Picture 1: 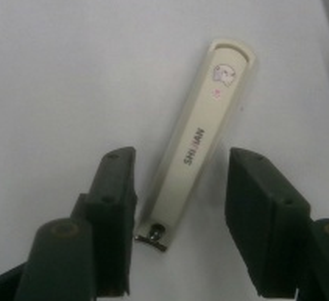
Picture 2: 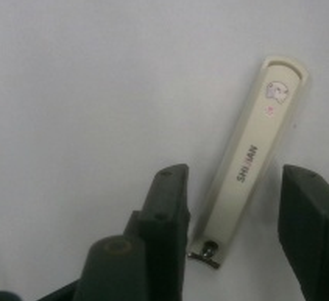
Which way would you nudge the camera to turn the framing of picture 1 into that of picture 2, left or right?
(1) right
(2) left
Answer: 2
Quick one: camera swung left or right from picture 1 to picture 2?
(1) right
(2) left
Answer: 2
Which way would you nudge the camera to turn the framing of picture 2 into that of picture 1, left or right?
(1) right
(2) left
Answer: 1
